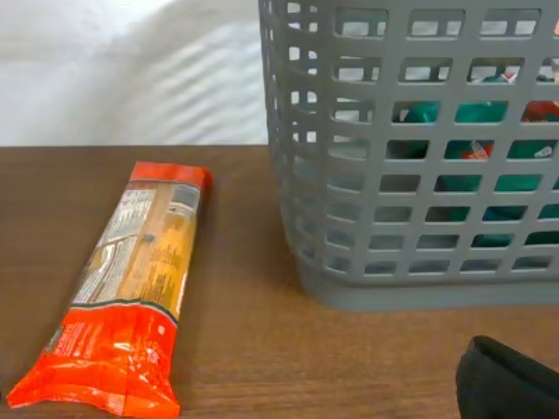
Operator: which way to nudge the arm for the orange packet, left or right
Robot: Relative to the end effector, the orange packet falls on the left.
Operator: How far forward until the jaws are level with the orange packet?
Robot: The along-axis distance from the fingertips to the orange packet works out to 127 mm.
